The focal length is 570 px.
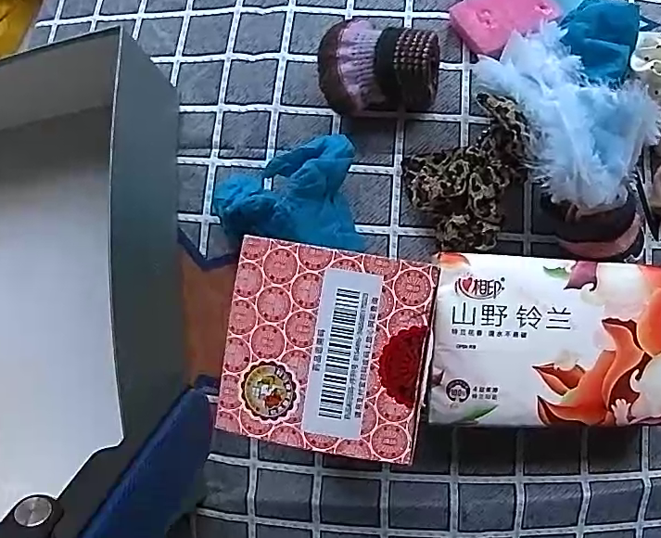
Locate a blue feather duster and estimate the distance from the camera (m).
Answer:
(579, 122), 0.266 m

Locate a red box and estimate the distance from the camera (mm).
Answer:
(329,364), 210 mm

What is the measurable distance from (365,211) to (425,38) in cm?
11.5

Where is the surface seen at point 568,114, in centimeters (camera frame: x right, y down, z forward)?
(12.3, -8.1, 27.1)

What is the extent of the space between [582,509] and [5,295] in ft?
1.432

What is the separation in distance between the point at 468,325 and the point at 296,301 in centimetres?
11.2

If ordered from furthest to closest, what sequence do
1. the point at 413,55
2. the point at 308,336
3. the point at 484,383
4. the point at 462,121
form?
the point at 462,121
the point at 413,55
the point at 484,383
the point at 308,336

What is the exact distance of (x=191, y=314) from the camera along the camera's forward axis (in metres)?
0.374

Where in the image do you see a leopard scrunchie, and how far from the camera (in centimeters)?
[468, 178], 32.1 centimeters

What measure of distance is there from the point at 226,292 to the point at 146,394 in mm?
99

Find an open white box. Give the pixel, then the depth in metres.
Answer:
[9,271], 0.391 metres

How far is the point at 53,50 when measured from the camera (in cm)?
30.4

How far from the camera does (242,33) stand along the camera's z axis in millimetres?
386

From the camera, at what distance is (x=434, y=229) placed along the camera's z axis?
0.349 meters

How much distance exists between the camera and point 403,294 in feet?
0.686

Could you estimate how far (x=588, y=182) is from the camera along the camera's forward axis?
0.262m

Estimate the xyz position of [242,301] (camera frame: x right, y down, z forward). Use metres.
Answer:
(-0.035, 0.013, 0.221)

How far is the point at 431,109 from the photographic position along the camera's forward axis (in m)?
0.364

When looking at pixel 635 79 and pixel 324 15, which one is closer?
pixel 635 79

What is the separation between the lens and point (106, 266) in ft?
1.242

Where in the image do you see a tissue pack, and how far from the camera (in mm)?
(565,350), 279 mm

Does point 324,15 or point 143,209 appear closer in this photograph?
point 143,209
